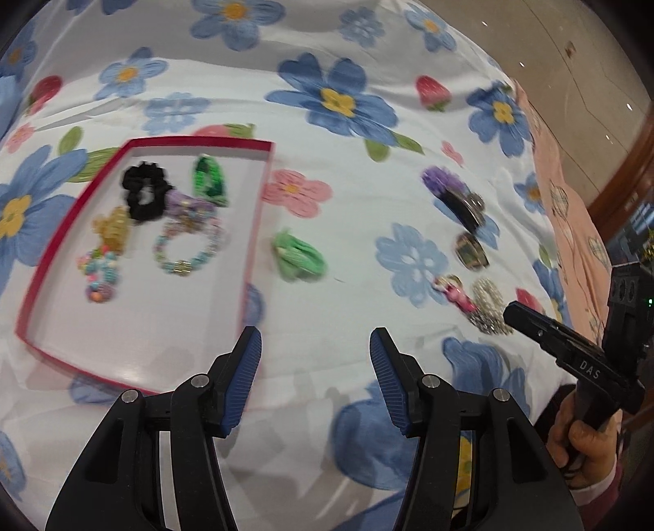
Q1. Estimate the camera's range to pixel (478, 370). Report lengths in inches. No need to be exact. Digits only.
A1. 7

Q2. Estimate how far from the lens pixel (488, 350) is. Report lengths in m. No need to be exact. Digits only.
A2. 0.21

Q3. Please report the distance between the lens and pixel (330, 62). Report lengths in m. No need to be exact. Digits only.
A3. 0.40

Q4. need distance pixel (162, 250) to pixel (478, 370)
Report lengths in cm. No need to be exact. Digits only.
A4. 31

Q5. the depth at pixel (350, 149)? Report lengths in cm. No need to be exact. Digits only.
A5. 35

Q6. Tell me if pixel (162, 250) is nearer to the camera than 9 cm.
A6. Nope.

